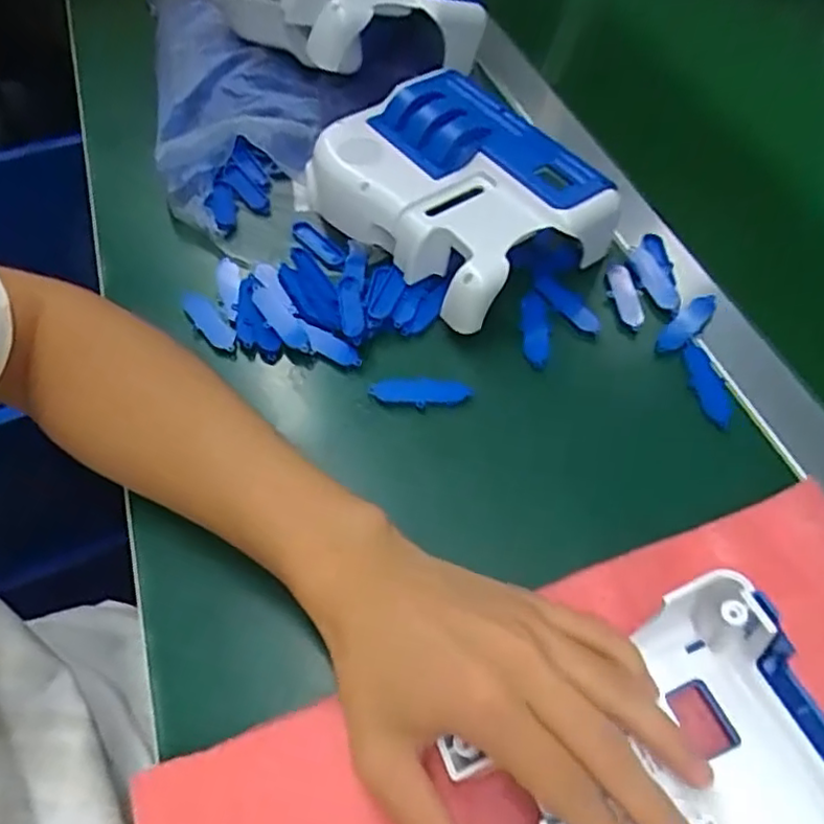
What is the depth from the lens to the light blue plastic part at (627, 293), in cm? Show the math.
Opposite edges: (610, 265), (639, 328)
Actual size parallel to the image plane ≈ 4.4 cm
Size in pixels = √((639 − 610)² + (328 − 265)²) = 69 px
Focal length ≈ 660 px
Distance from the camera = focal length × actual size / size in pixels = 660 × 4.4 / 69 = 42.1 cm
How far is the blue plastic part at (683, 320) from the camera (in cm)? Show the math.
Opposite edges: (712, 295), (661, 353)
Actual size parallel to the image plane ≈ 4.7 cm
Size in pixels = √((712 − 661)² + (353 − 295)²) = 77 px
Distance from the camera = focal length × actual size / size in pixels = 660 × 4.7 / 77 = 40.3 cm
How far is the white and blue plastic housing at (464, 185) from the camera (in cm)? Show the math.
Opposite edges: (390, 93), (592, 265)
Actual size parallel to the image plane ≈ 17.1 cm
Size in pixels = √((592 − 390)² + (265 − 93)²) = 265 px
Distance from the camera = focal length × actual size / size in pixels = 660 × 17.1 / 265 = 42.6 cm
